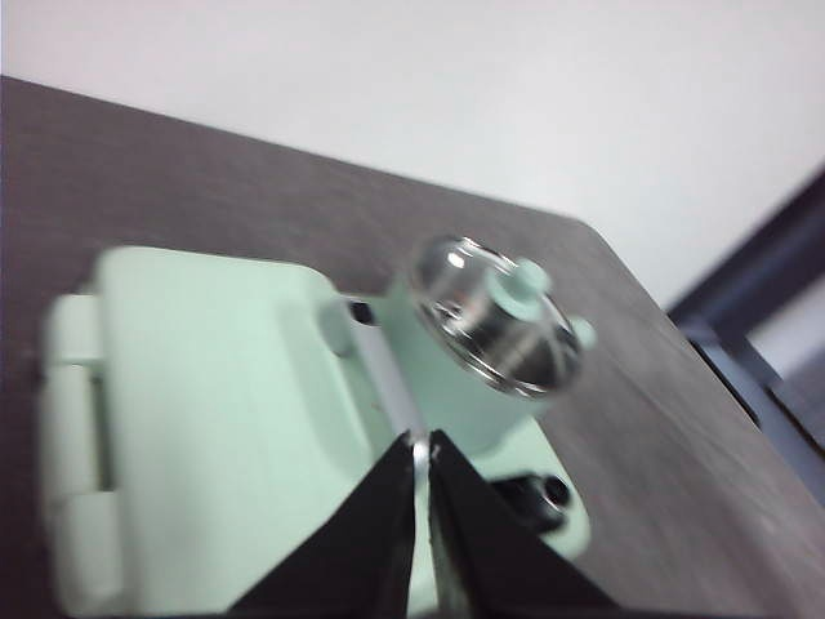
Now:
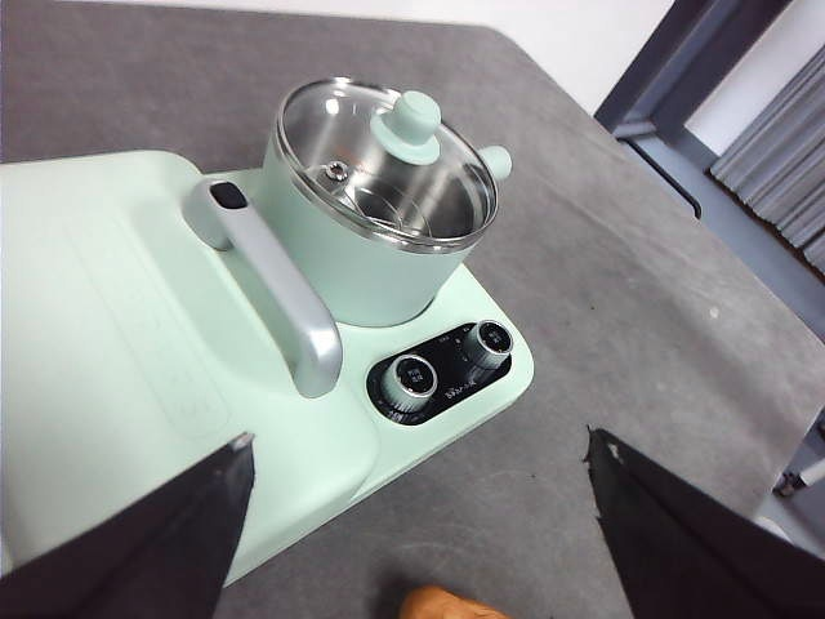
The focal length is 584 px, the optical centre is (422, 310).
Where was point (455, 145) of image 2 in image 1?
[551, 311]
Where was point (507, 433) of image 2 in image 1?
hidden
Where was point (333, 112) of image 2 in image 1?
[456, 265]
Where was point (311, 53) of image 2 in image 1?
[427, 213]
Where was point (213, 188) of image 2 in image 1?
[354, 306]
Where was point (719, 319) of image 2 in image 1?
[774, 534]
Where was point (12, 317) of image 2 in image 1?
[177, 372]
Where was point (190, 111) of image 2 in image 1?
[324, 240]
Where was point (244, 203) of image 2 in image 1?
[375, 322]
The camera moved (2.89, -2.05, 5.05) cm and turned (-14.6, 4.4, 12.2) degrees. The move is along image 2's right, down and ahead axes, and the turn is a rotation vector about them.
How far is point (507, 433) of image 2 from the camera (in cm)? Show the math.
Same point in image 1: hidden, so can't triangulate
Estimated depth ≈ 47.9 cm
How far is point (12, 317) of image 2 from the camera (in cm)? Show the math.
Same point in image 1: (177, 372)
Lens distortion: small
Corrected for the turn = (177, 372) rotated by (14.6, -4.4, -12.2) degrees = (128, 280)
Parallax in x = 128 - 12 = 116 px
Pixels from centre = 128 - 422 = -294 px
Depth = (focal length · move right - pixels from centre · move ahead) / parallax = (584 · 2.89 - (-294) · 5.05) / 116 = (1687.76 - (-1484.7)) / 116 = 3172.46 / 116 = 27.3 cm
